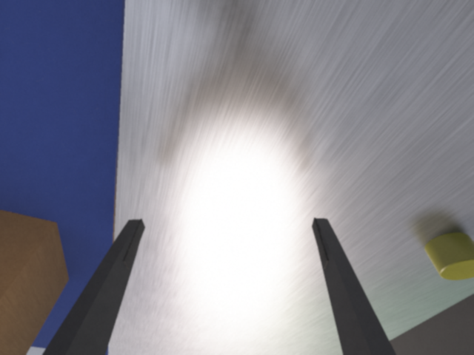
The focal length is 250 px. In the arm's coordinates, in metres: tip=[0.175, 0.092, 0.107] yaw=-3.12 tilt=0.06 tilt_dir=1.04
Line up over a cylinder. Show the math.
Cylinder: at (452, 255)
Spot straight below the gripper: (230, 190)
Error right in the image: about 0.173 m
Error up in the image: about -0.050 m
Image right, in the arm's axes = (cos(yaw), sin(yaw)) = (cos(-3.12), sin(-3.12)) = (-1.000, -0.022)
Image up, in the arm's axes = (-sin(yaw), cos(yaw)) = (0.022, -1.000)
Move = error right * image right + error up * image up = 0.173 * (-1.000, -0.022) + (-0.050) * (0.022, -1.000) = (-0.174, 0.046) m
New position = tip + move = (0.175, 0.092) + (-0.174, 0.046) = (0.001, 0.138) m
Length of the move = sqrt((-0.174)^2 + 0.046^2) = 0.180 m
Lined up before moving (within 0.02 m)? 0.180 >= 0.02, so no
